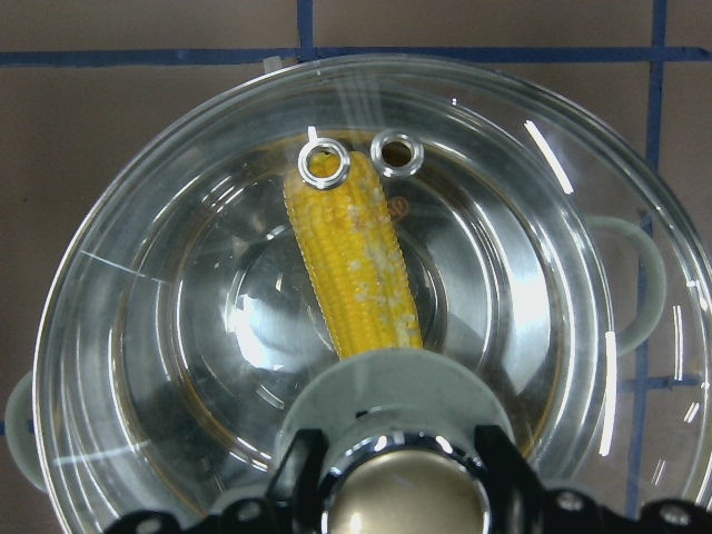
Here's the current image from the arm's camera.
**How far is it from pixel 580,391 over to pixel 458,470 (mm)?**
141

**How far is it from pixel 536,164 over to pixel 371,433 (mm)?**
139

**How far is it from pixel 542,196 over to pixel 615,110 (mm)?**
175

**Quick one: depth of pixel 371,433 (mm)?**
142

**Let me know the depth of pixel 458,470. Answer in mm.**
131

**How far away from the viewer does pixel 542,196 sit (mm)?**
231

